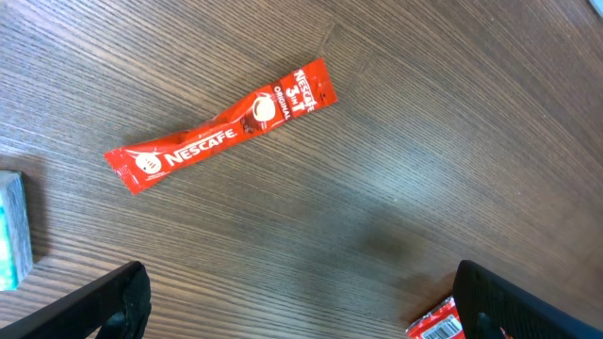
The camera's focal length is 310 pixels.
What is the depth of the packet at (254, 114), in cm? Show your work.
Real size: about 15.4 cm
Edges: (118, 174), (330, 81)
Apparent size = sqrt((330 - 118)^2 + (174 - 81)^2) = 232 px
Depth = focal length * real size / apparent size = 310 * 15.4 / 232 = 20.6 cm
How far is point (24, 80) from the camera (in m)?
0.175
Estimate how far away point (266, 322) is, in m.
0.294
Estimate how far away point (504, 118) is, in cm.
28.3
